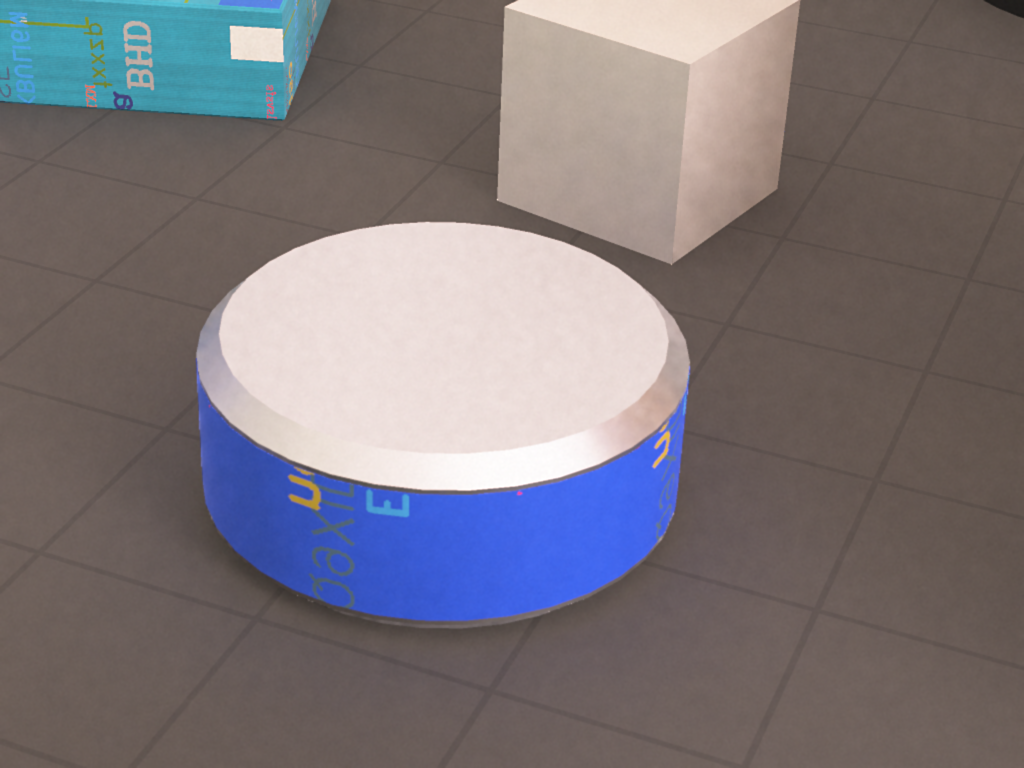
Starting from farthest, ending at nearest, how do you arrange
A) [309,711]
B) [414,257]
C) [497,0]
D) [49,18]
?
[497,0] → [49,18] → [414,257] → [309,711]

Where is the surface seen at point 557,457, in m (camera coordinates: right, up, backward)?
(0.007, -0.012, -0.317)

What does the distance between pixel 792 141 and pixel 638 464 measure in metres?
0.189

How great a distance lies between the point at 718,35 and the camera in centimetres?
42.8

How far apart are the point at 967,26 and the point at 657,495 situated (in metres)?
0.274

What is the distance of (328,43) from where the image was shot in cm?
53.5

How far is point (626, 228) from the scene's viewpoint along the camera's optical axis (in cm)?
44.3

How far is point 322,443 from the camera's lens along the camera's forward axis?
0.316 metres

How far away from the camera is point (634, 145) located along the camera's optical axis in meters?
0.432

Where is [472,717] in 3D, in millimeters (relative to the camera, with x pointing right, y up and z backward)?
(-6, -52, -314)

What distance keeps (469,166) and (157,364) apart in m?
0.110

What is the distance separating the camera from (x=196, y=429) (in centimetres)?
37.9

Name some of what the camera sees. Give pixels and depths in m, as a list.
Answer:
- can [441, 423]: 0.320 m

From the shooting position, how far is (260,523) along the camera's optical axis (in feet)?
1.080

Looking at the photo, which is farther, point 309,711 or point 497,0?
point 497,0

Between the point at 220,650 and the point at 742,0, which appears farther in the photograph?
the point at 742,0

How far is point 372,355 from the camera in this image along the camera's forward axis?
33.7 cm

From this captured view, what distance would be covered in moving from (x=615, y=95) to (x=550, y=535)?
139mm
